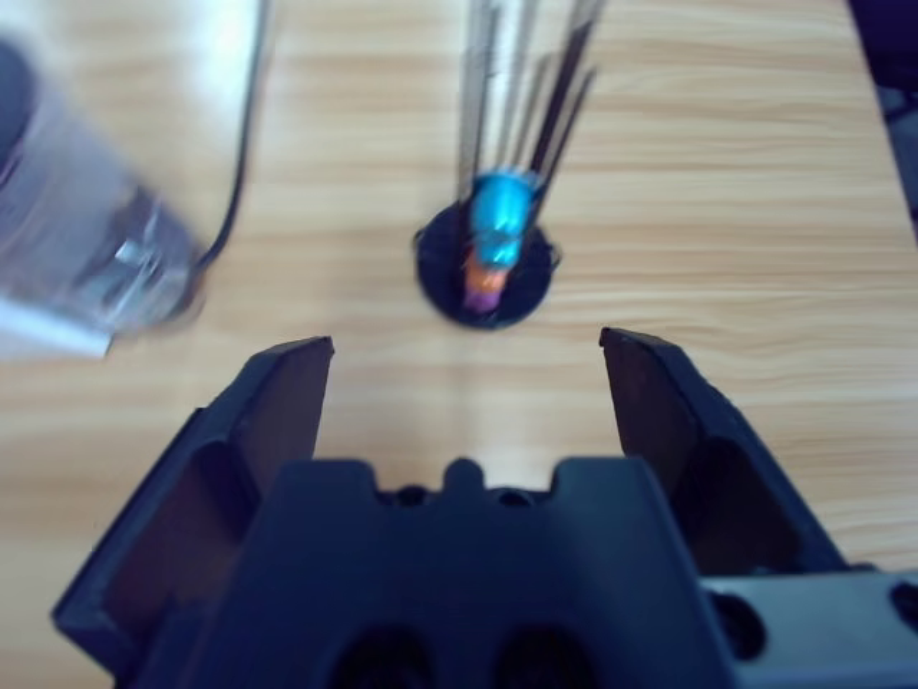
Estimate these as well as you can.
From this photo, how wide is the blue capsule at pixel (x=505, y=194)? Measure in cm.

2.7

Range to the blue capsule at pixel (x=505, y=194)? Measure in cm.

19.5

